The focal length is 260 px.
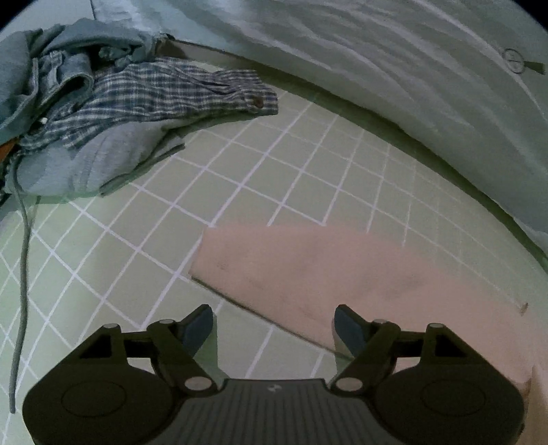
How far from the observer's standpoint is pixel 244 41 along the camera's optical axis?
0.844ft

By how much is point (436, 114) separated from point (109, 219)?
35.2cm

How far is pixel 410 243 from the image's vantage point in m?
0.209

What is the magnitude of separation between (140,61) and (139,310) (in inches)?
10.29

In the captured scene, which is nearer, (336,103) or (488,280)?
(488,280)

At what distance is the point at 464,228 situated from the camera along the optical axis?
0.755 feet

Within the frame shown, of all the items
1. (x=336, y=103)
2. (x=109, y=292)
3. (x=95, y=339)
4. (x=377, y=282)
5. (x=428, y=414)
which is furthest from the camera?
(x=336, y=103)

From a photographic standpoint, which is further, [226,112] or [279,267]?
[226,112]

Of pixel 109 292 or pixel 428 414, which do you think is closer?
pixel 428 414

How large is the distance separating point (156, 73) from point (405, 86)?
10.63 inches

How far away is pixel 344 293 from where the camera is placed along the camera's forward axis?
181 mm

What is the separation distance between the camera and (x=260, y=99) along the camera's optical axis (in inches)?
10.18

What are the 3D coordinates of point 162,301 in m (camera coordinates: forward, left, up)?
(0.162, 0.075, -0.037)

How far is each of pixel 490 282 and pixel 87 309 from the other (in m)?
0.382

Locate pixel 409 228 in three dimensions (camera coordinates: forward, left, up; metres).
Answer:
(0.216, -0.130, 0.018)

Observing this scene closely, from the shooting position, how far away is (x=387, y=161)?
0.835 ft

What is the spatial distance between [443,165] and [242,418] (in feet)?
1.176

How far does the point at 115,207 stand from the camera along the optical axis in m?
0.188

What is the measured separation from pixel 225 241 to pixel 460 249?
9.24 inches

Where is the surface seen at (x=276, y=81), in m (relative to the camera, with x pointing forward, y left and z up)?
(0.296, -0.007, 0.226)

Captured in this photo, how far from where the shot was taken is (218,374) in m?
0.146

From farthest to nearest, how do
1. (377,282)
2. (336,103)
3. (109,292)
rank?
(336,103)
(377,282)
(109,292)

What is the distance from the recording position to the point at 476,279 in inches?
7.96
